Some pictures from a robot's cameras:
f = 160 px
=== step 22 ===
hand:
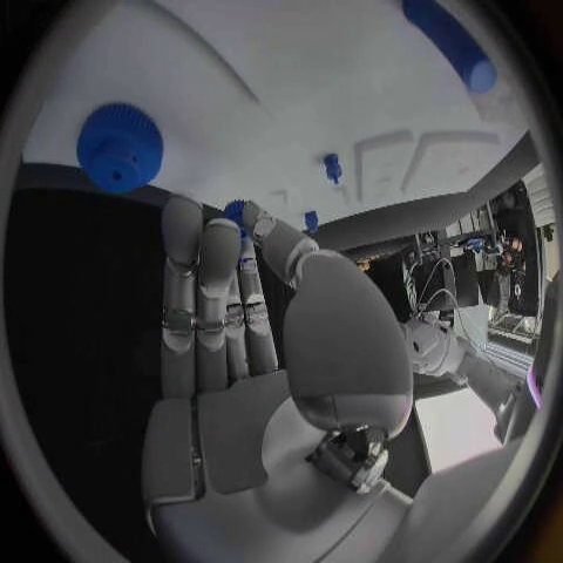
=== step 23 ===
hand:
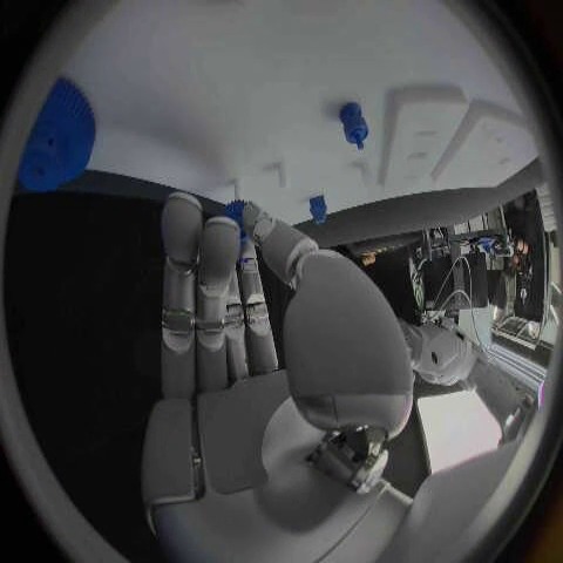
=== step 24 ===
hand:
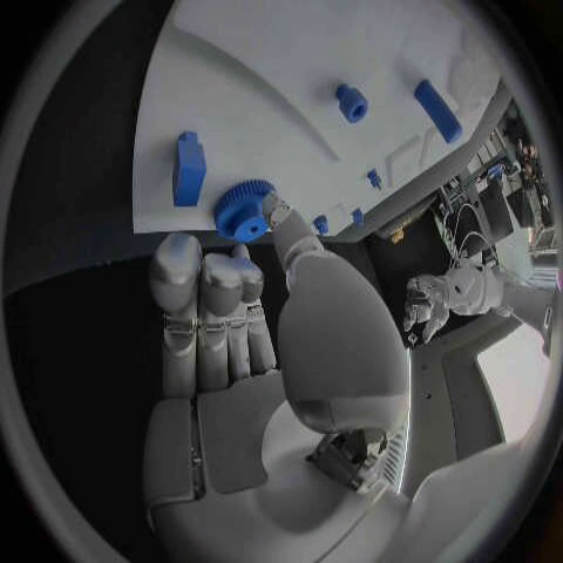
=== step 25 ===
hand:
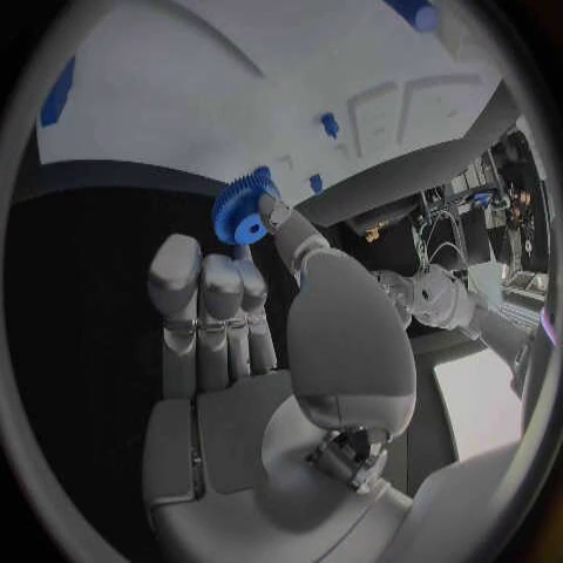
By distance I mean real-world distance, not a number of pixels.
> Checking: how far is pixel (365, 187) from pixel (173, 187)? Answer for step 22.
8.1 inches
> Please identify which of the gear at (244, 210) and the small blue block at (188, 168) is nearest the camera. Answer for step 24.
the small blue block
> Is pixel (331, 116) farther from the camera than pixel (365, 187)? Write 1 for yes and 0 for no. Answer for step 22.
0
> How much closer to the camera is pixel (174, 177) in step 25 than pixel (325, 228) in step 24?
3.5 inches
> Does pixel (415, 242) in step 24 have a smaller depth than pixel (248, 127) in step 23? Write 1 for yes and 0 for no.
0
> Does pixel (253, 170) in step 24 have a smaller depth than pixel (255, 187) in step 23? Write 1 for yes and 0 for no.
1
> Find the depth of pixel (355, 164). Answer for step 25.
8.6 inches
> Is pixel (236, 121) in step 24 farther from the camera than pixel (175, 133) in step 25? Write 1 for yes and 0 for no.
0
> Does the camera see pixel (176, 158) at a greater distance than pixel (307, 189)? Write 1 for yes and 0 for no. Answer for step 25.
0
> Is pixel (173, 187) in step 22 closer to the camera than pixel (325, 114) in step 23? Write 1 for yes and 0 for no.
0
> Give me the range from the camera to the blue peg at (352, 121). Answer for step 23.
2.5 inches
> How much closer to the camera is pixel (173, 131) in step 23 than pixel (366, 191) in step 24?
5.9 inches
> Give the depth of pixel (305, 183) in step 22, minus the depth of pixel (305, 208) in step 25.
-9.0 inches
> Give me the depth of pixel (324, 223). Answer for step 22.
11.2 inches
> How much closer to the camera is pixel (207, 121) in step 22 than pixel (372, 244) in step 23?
43.2 inches
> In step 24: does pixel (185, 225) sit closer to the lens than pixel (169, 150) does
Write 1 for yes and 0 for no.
0
